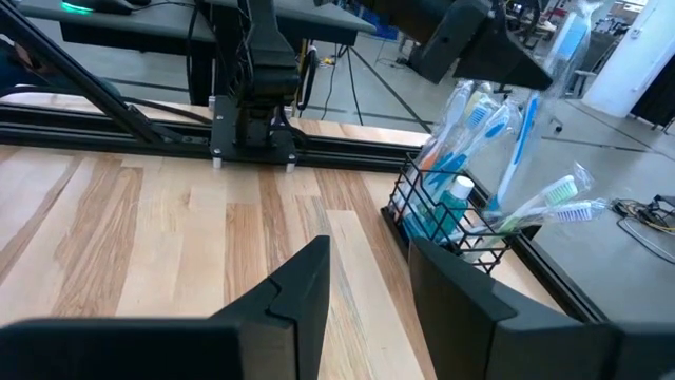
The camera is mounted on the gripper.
So which is further, the surface at [656, 125] or the surface at [385, 349]? Reply in plain English.
=> The surface at [656, 125] sits farther back.
Which lies at a shorter distance from the camera: the surface at [583, 127] or the surface at [450, 265]? Reply in plain English.
=> The surface at [450, 265] is closest.
Camera-wise, the surface at [473, 347] or the surface at [19, 98], which is closer? Reply in plain English.
=> Closer: the surface at [473, 347]
Can you tell how far the surface at [639, 106] is from the camera, in millimeters? Reply in plain English.
=> It's 4690mm away.
